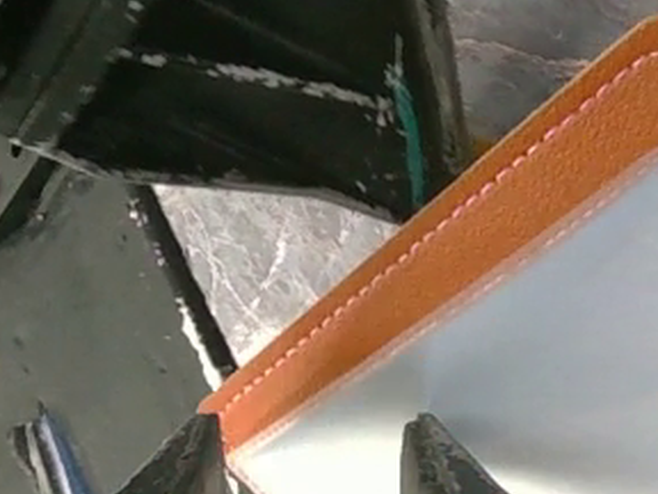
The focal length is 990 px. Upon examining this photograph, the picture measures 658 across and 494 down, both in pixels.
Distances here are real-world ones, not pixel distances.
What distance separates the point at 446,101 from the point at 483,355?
4.1 cm

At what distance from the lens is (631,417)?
5.36 inches

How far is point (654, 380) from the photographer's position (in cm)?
13.4

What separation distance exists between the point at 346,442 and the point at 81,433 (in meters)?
0.12

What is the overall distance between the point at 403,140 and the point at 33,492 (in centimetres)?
16.5

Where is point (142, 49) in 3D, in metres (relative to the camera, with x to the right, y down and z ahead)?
(-0.024, -0.026, 0.131)

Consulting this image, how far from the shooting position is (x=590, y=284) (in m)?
0.13

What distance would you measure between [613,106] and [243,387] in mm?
78

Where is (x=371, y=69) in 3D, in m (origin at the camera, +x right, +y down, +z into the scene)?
(0.006, -0.026, 0.150)

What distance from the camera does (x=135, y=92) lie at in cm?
14.3

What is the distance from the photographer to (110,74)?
138 mm

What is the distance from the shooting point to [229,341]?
0.23 m

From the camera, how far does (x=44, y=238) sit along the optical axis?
0.940 ft

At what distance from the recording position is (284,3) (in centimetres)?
14.0

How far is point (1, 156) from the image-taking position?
0.964 feet

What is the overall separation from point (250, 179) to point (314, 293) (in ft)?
0.19

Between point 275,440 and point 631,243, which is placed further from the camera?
point 275,440

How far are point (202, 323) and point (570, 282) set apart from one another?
4.83 inches

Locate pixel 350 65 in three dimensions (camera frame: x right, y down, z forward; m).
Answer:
(0.003, -0.027, 0.149)
